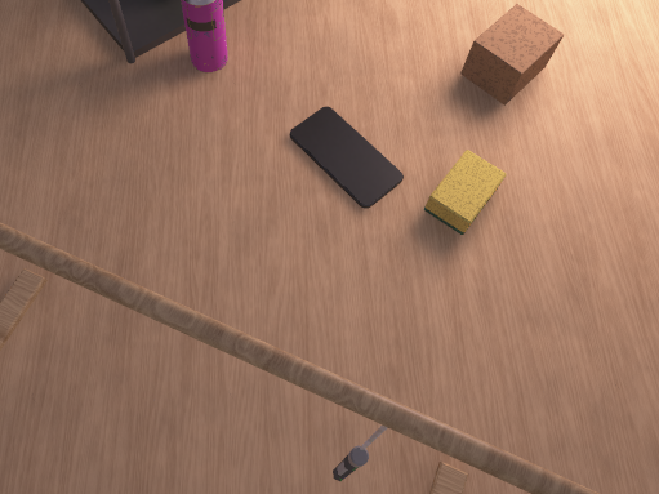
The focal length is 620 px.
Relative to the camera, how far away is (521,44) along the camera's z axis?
2.785 feet

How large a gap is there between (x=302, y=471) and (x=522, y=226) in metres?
0.405

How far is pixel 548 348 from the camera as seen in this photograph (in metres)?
0.747

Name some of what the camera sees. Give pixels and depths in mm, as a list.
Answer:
- can (204, 22): 781 mm
- pencil (351, 462): 335 mm
- box (511, 53): 841 mm
- phone (346, 156): 824 mm

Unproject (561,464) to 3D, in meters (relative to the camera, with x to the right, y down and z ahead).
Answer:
(0.245, 0.231, 0.694)

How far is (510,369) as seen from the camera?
732 millimetres

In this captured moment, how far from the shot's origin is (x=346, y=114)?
2.829 ft

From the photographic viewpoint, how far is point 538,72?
91.2 centimetres

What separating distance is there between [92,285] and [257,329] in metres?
0.481

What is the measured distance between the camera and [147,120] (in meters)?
0.832

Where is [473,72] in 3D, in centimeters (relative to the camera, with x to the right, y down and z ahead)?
(20.1, -24.4, 88.6)

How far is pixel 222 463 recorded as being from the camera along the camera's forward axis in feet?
2.171

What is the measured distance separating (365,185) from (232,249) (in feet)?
0.624

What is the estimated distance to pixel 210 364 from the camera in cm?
70.4
